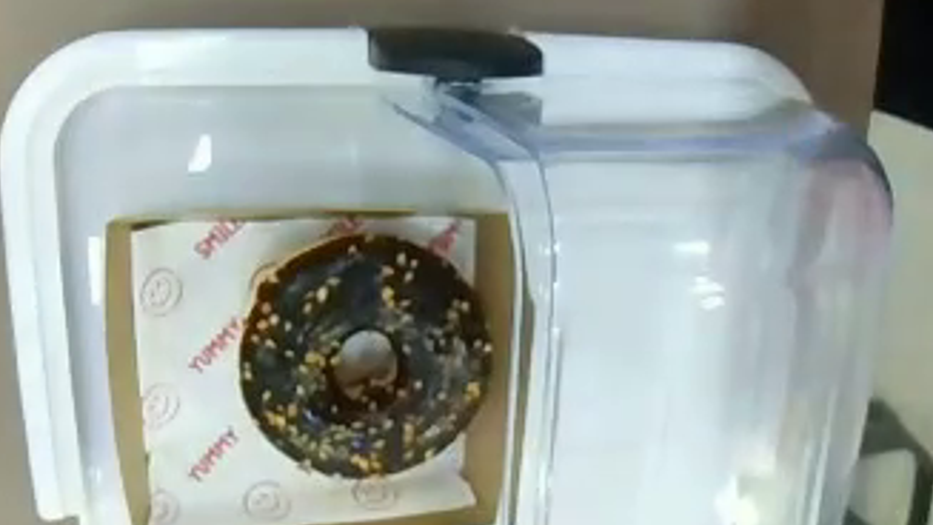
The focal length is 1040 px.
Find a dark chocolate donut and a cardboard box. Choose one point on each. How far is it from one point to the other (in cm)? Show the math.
Dark chocolate donut: pixel (363, 340), depth: about 37.5 cm
Cardboard box: pixel (492, 440), depth: about 40.0 cm
Difference in the image plane: about 6.1 cm
Depth difference = 40.0 - 37.5 = 2.5 cm
Distance = sqrt(difference in the image plane^2 + depth difference^2) = sqrt(6.1^2 + 2.5^2) = 6.6 cm
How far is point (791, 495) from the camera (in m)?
0.438
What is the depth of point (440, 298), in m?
0.373
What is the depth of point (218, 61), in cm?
33.0
